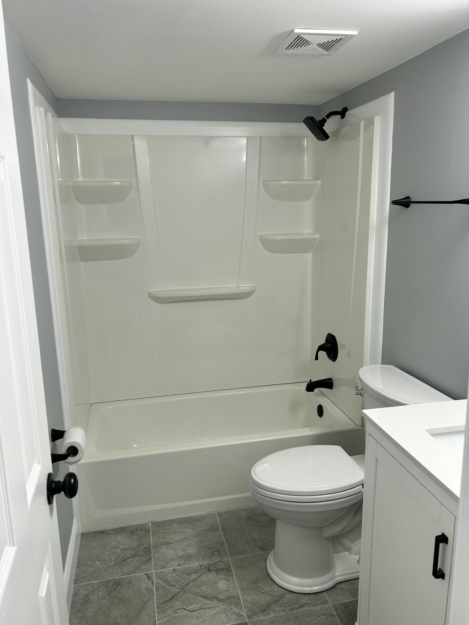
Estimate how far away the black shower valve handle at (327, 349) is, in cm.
278.0
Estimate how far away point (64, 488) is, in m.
0.99
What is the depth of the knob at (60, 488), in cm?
102.6
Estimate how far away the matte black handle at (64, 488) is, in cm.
102.6
